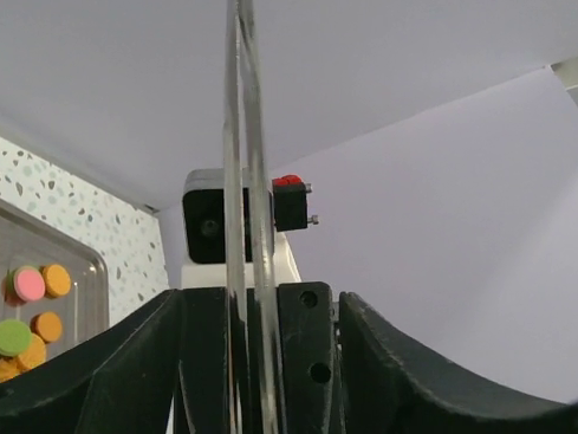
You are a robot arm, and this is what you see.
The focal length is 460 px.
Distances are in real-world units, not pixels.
Question: what is distance between the spot at 193,43 and the spot at 200,337
Answer: 54.1 cm

Question: what is distance between the spot at 511,134 and the spot at 43,0
Answer: 84.5 cm

Question: what is distance between the spot at 335,286 and the spot at 89,175
Answer: 52.3 cm

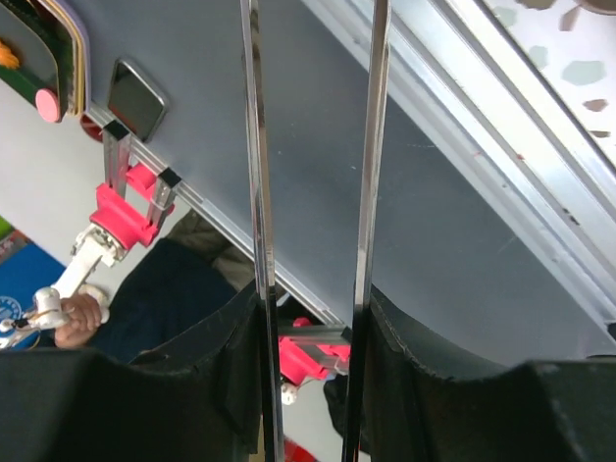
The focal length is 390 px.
Question: what is distance between the spot at 513,111 and the spot at 443,107
Answer: 4.7 cm

Question: what is distance between the spot at 219,326 and the spot at 439,351
Answer: 5.1 cm

Question: what is distance between the spot at 60,161 and the spot at 566,125
Answer: 210.5 cm

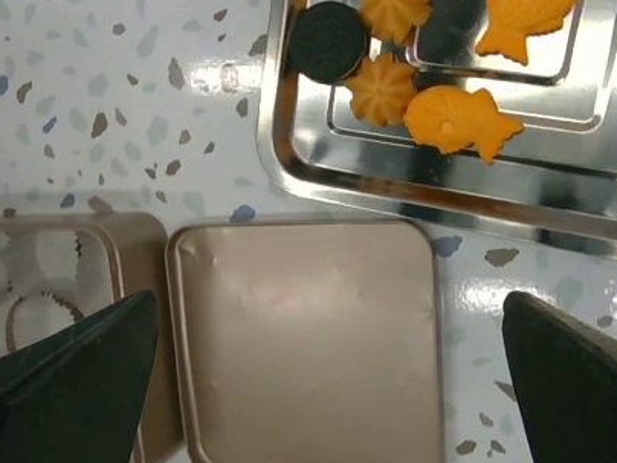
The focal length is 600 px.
Question: what is distance between the spot at 497,405 and the spot at 109,245
Answer: 25.6 cm

Question: what is distance between the spot at 350,454 and the spot at 408,254
Answer: 14.3 cm

Question: what is distance between the spot at 254,124 and the spot at 536,193
Answer: 17.9 cm

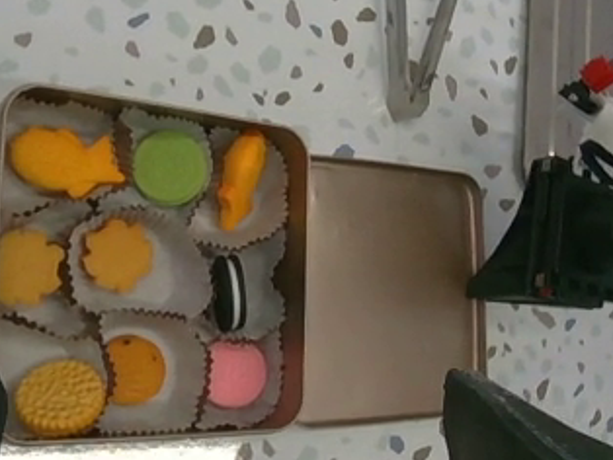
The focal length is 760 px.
Question: what is distance between the spot at 192,324 and the spot at 221,39
Answer: 19.0 cm

Question: what is distance between the spot at 41,16 and the spot at 284,53
Answer: 16.6 cm

Question: what is distance between the spot at 86,377 and the spot at 565,149
Answer: 46.9 cm

